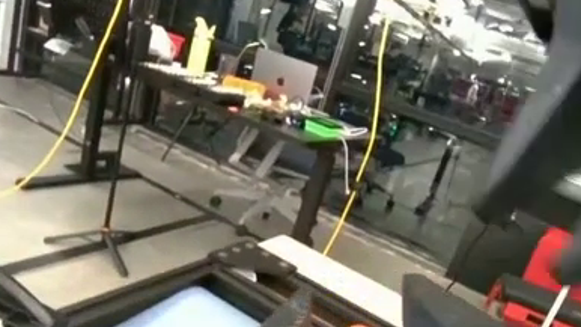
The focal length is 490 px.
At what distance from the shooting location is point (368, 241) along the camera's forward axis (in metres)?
3.149

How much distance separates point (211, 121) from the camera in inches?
146.25

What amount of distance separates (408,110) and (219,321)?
3196 mm

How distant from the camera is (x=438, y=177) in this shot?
3.384m

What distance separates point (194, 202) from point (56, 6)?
1217mm

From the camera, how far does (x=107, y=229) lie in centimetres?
209.9

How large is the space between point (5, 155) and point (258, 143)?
1.383 metres

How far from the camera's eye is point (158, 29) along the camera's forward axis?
7.225 feet

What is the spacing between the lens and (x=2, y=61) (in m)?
3.930

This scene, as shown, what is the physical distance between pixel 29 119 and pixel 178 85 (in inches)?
80.78

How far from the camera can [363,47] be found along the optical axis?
11.206ft

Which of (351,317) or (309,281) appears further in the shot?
(309,281)

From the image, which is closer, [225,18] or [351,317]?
[351,317]

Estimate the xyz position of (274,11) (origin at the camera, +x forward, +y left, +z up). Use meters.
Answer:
(3.645, 0.111, 1.087)

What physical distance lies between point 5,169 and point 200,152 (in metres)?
1.393

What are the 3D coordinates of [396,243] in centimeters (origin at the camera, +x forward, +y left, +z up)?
(321.0, -70.9, -53.6)

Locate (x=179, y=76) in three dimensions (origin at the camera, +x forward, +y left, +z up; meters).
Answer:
(1.915, 0.422, 0.329)

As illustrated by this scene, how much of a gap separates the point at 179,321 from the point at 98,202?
7.523 ft

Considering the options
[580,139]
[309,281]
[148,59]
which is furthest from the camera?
[148,59]

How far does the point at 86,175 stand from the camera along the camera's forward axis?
2.651 meters

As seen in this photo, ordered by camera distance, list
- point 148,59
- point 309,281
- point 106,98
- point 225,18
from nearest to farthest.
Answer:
point 309,281, point 148,59, point 106,98, point 225,18

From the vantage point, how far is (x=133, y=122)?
154.16 inches

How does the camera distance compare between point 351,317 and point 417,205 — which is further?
point 417,205
